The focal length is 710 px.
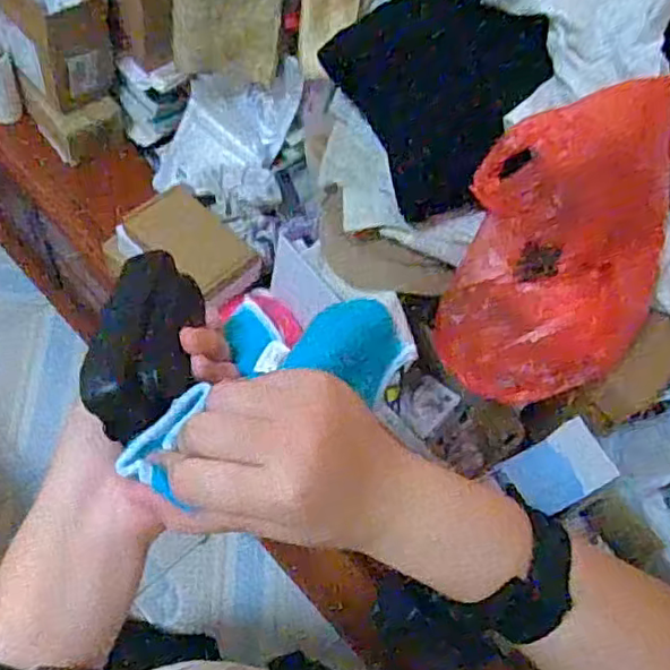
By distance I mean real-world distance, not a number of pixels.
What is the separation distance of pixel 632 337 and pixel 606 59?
0.855 ft

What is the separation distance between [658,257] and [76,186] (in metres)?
0.750

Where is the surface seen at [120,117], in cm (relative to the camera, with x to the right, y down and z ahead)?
(-29.5, -29.3, 98.1)

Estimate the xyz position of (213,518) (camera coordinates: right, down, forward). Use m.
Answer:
(-0.049, 0.074, 0.274)

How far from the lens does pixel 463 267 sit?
676mm

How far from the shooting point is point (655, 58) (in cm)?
62.1

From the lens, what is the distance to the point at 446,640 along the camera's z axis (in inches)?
14.84

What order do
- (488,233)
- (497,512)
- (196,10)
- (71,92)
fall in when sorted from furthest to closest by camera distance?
(71,92)
(196,10)
(488,233)
(497,512)

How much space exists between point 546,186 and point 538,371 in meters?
0.171

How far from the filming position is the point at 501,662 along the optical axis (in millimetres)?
364

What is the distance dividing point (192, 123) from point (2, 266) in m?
0.818

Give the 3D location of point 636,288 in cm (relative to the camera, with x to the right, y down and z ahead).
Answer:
(28.2, -4.0, 70.3)

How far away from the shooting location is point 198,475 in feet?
0.892

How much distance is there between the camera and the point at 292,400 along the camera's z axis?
0.287 m

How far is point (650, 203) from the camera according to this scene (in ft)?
2.153

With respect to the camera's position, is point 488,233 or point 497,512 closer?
point 497,512

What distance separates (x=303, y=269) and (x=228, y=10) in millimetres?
282

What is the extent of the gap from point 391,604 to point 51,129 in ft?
2.743

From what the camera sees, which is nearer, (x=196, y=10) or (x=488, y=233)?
(x=488, y=233)

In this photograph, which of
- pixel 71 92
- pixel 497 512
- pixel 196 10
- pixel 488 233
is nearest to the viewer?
pixel 497 512

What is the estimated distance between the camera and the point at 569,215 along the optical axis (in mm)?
630

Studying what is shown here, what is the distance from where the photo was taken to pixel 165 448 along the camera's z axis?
293mm

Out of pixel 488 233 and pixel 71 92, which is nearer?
pixel 488 233
